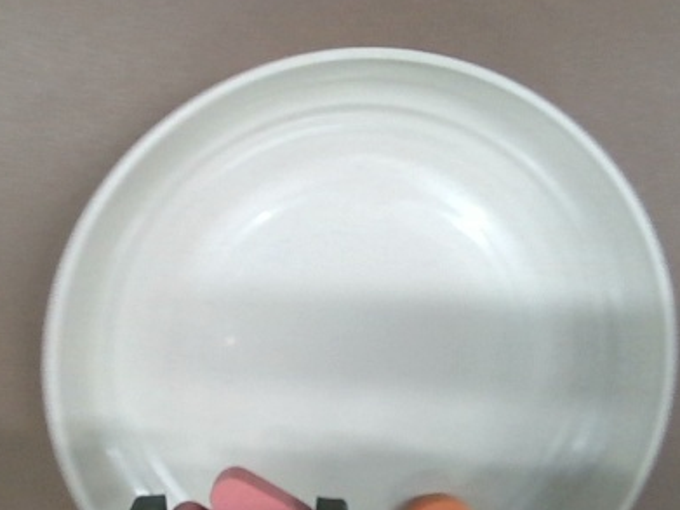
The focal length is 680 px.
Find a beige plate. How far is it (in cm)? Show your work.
Position in the image: (371, 188)
Edge pixels: (61, 258), (673, 379)
Size in pixels = √((673 - 61)² + (379 - 258)²) = 624 px
Physical size ≈ 19.7 cm
Distance from the camera = focal length × physical size / size in pixels = 680 × 19.7 / 624 = 21.5 cm
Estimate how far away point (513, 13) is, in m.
0.221
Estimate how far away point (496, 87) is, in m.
0.199
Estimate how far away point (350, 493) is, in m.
0.238
